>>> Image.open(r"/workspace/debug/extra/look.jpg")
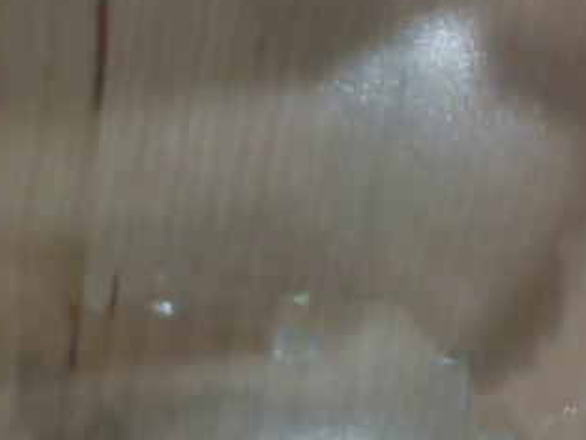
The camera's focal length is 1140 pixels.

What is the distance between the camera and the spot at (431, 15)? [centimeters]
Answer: 15.8
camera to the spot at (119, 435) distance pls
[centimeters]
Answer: 16.5
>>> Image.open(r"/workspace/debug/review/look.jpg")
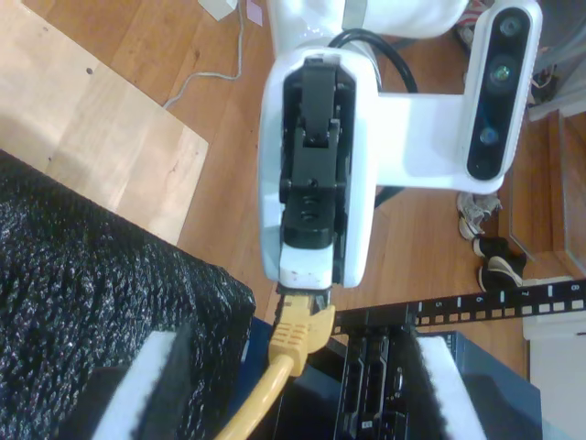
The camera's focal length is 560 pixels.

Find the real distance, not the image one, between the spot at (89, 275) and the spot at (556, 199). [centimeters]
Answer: 312.0
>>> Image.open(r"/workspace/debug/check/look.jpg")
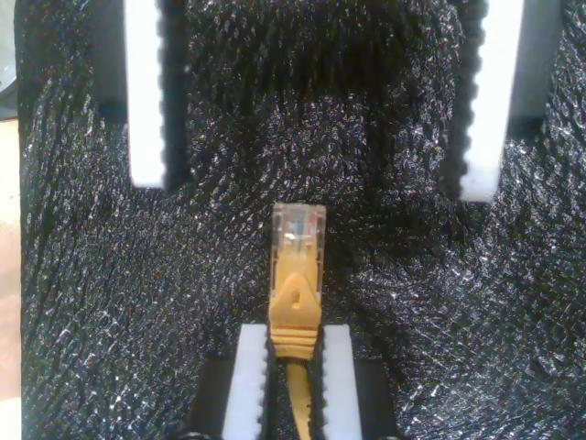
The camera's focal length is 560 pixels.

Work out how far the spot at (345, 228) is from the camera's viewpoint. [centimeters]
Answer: 37.4
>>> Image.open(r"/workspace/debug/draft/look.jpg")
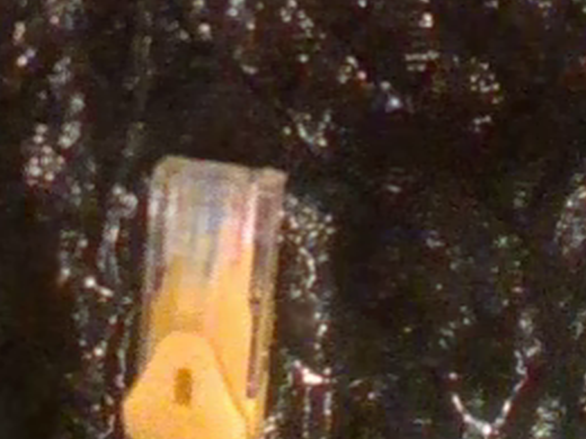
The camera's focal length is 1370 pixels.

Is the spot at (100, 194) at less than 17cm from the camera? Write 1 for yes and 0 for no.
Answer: 1
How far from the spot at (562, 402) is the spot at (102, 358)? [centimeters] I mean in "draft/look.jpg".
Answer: 5.1
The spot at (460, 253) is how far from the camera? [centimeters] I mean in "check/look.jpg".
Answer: 36.5
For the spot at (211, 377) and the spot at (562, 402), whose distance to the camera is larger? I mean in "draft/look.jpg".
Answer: spot at (562, 402)
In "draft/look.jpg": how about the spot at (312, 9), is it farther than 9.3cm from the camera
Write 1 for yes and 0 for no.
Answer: 1
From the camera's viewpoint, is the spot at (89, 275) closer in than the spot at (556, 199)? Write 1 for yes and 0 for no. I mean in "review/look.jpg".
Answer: 1
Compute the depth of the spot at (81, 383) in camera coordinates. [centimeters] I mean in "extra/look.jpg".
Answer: 16.3
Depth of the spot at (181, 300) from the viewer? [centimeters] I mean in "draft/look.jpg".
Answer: 12.8
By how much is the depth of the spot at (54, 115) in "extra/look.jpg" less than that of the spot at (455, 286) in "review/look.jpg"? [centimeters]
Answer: 264.4
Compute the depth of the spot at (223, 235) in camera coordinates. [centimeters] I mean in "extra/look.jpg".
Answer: 16.1
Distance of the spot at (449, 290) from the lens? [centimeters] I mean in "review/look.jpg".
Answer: 274.6
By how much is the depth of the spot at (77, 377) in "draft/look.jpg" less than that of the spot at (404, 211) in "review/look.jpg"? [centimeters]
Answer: 242.4
